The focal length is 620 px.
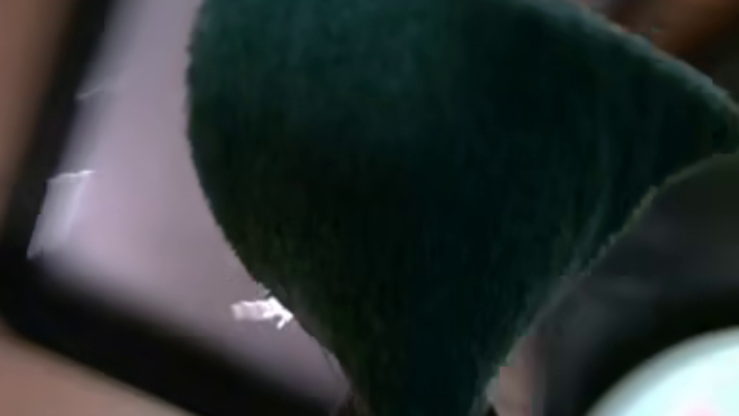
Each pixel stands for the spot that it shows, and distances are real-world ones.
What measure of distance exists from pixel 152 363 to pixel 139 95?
0.413 ft

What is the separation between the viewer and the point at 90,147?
0.277 m

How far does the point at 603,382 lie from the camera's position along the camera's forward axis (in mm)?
278

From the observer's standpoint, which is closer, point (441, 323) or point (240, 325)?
point (441, 323)

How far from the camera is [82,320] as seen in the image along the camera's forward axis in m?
0.298

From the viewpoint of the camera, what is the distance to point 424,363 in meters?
0.072

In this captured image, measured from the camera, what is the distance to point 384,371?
7.2cm

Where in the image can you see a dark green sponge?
[428, 211]

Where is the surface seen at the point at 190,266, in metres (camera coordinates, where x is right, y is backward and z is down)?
(-0.080, -0.285, 0.026)

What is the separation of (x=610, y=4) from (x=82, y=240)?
24.9cm

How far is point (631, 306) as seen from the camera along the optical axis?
26.7cm

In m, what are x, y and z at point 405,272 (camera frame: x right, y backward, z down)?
(0.004, -0.071, 0.007)

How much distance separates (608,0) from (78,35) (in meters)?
0.218

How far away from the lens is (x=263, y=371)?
0.296 m

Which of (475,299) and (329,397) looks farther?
(329,397)

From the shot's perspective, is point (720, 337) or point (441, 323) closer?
point (441, 323)

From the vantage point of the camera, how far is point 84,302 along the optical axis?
0.295 meters

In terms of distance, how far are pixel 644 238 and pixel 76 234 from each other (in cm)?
25.1
